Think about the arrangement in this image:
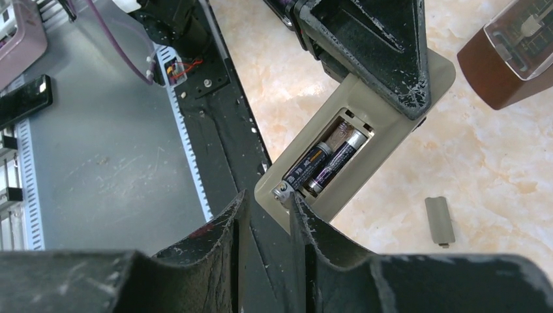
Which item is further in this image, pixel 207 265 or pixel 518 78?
pixel 518 78

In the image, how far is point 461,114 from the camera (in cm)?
36.5

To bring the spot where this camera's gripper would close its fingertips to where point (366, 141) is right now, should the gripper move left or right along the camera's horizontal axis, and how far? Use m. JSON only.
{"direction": "right", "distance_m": 0.053}

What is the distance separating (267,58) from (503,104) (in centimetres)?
33.5

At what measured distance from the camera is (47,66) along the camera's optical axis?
629 mm

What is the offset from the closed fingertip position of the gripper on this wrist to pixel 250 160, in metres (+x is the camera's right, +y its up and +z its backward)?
(-0.037, 0.017, -0.292)

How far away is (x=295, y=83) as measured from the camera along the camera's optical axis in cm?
44.5

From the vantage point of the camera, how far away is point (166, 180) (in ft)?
1.557

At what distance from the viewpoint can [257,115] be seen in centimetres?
45.4

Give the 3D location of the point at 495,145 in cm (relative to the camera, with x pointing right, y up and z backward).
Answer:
(27.2, 1.7, -34.7)

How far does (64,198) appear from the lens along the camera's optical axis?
536 millimetres

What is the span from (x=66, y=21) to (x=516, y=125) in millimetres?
879

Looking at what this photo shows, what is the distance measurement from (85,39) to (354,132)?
2.265 ft

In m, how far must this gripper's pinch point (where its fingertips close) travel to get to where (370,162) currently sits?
0.060

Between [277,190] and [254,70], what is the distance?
1.143ft

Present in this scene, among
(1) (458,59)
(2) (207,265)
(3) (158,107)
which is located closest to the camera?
(2) (207,265)

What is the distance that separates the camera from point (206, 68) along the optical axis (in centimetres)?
48.9

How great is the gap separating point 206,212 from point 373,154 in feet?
1.122

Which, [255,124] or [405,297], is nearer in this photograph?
[405,297]

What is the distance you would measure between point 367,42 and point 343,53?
1.6 centimetres

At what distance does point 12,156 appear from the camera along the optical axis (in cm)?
60.3

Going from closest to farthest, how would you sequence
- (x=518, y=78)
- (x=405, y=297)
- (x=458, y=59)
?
1. (x=405, y=297)
2. (x=518, y=78)
3. (x=458, y=59)

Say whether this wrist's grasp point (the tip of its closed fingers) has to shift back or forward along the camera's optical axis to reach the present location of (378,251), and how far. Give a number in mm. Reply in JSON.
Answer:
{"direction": "forward", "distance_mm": 216}

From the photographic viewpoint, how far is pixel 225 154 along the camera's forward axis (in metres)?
0.455

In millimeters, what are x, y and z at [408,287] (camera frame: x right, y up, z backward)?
(15, -15, -32)

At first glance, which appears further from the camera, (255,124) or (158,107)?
(158,107)

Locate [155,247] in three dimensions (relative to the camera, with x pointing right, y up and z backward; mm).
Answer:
(-198, -145, -458)
